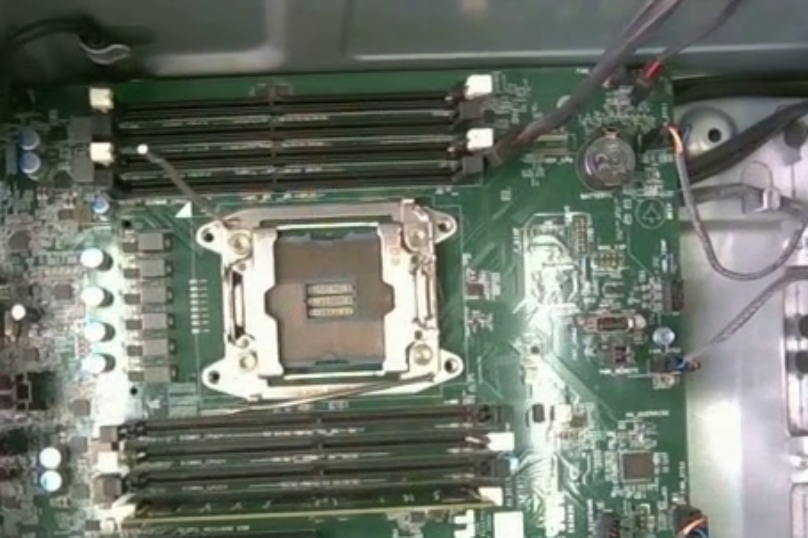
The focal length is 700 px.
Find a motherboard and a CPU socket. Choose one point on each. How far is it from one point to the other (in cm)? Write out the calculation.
Motherboard: at (545, 287), depth ≈ 28.1 cm
CPU socket: at (317, 301), depth ≈ 27.7 cm
Difference in the image plane ≈ 9.2 cm
Depth difference = 28.1 - 27.7 = 0.4 cm
Total distance = sqrt(difference in the image plane^2 + depth difference^2) = sqrt(9.2^2 + 0.4^2) = 9.2 cm
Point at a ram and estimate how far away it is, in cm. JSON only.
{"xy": [298, 494], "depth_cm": 27.9}
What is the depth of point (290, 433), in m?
0.278
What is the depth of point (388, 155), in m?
0.277
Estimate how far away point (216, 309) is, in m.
0.279
